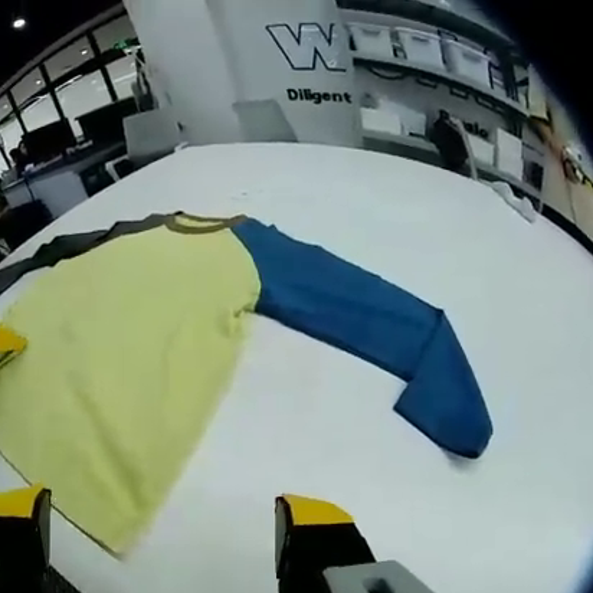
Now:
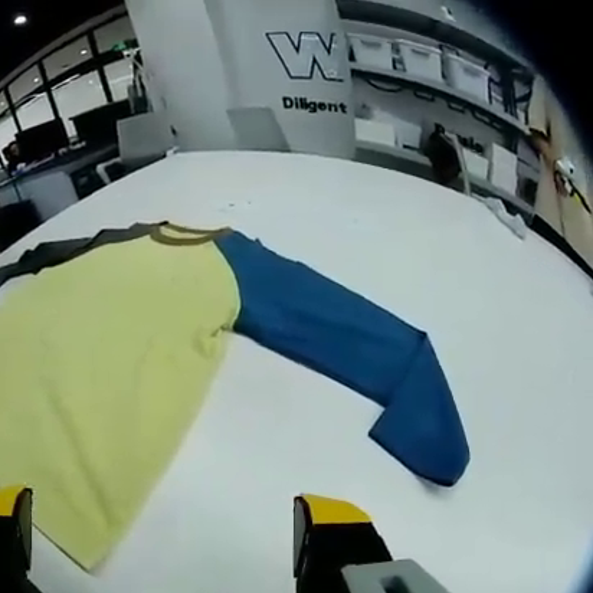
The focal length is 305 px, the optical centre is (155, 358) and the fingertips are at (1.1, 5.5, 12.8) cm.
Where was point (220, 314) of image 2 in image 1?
[242, 296]
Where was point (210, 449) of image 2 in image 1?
[238, 429]
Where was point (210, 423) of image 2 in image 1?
[236, 404]
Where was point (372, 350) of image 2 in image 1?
[392, 327]
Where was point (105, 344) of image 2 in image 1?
[128, 330]
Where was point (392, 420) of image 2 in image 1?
[415, 395]
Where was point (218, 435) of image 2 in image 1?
[244, 416]
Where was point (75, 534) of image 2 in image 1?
[103, 521]
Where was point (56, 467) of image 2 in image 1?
[84, 456]
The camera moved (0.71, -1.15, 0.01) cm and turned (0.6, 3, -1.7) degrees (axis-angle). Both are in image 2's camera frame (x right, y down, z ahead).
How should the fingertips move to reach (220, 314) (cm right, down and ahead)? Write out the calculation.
In image 1: (242, 296)
Lens distortion: too large to triangulate
Depth ≈ 28.9 cm
Right of the camera = (x - centre x) * depth / focal length = (220 - 155) * 28.9 / 305 = 6.2 cm
Down from the camera = (y - centre y) * depth / focal length = (314 - 358) * 28.9 / 305 = -4.2 cm
From the fingertips = (right, down, depth) - fingertips = (6.2, -4.2, 28.9) - (1.1, 5.5, 12.8) = (5.1, -9.7, 16.1) cm
Would the fingertips close on that exact spot? no
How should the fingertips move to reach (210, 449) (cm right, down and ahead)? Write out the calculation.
In image 1: (238, 429)
Lens distortion: too large to triangulate
Depth ≈ 20.9 cm
Right of the camera ≈ 4.0 cm
Down from the camera ≈ 6.6 cm
From the fingertips = (right, down, depth) - fingertips = (4.0, 6.6, 20.9) - (1.1, 5.5, 12.8) = (2.9, 1.1, 8.1) cm
Would the fingertips close on that exact spot? no
